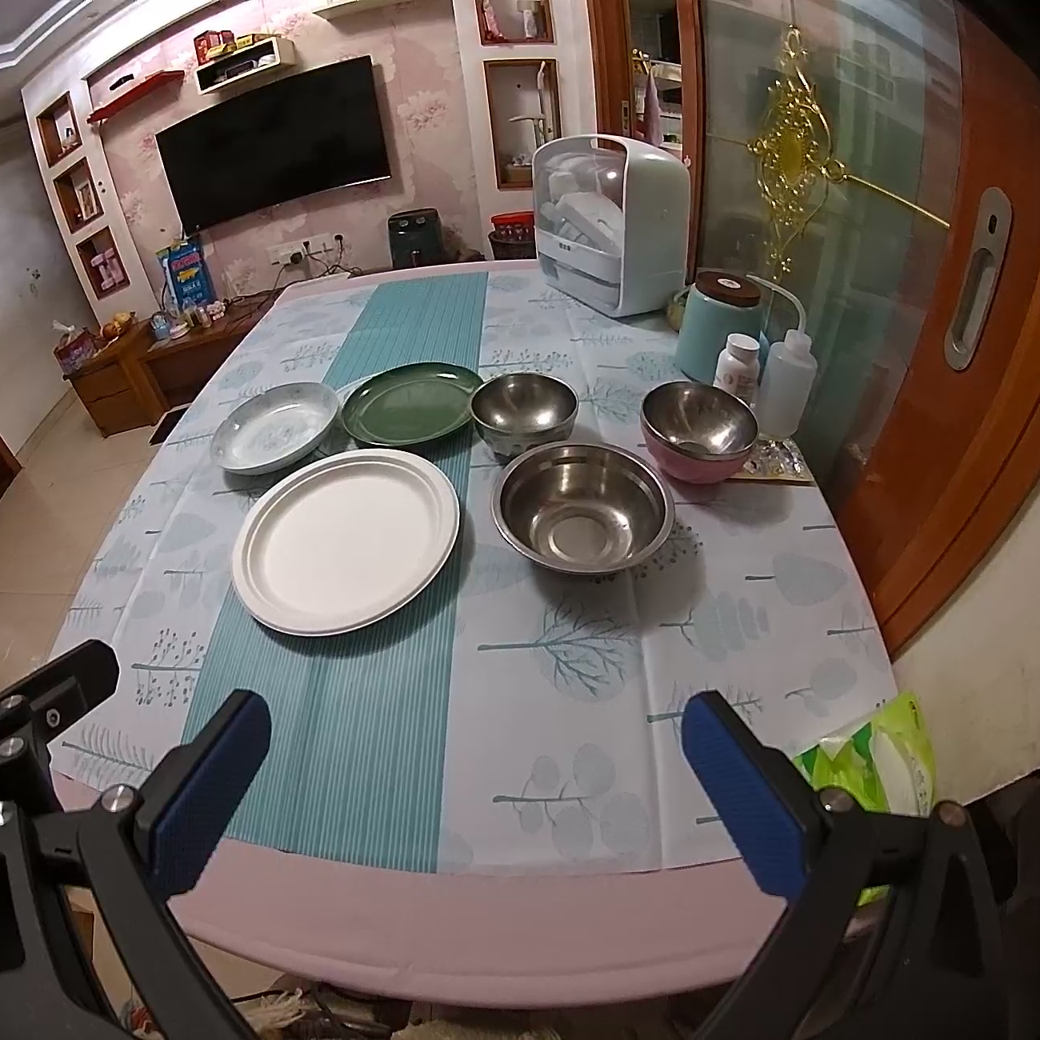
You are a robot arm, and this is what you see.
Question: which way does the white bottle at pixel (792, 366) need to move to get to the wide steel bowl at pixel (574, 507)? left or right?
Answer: left

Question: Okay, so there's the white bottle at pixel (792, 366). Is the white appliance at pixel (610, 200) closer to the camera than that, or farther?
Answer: farther

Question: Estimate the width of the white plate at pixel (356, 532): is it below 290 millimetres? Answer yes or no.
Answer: yes

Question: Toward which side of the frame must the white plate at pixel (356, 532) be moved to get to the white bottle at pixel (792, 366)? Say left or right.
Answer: right

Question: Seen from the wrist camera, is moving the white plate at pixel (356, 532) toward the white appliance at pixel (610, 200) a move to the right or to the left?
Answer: right

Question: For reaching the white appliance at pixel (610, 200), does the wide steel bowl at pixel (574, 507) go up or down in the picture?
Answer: up

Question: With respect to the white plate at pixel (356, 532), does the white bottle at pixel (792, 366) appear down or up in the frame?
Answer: up

